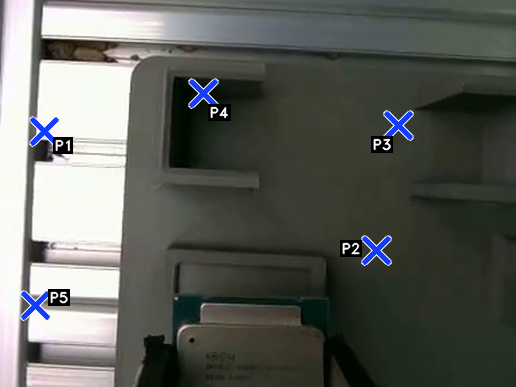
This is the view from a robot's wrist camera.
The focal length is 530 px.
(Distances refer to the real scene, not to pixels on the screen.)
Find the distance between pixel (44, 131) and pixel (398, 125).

13.6 centimetres

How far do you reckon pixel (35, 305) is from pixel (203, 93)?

10.6 centimetres

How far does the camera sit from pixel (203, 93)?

19.0 centimetres

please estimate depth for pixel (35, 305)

20.4 centimetres

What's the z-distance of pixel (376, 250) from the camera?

20.6 centimetres

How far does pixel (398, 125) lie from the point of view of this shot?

20.5 centimetres

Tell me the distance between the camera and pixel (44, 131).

20.2 centimetres

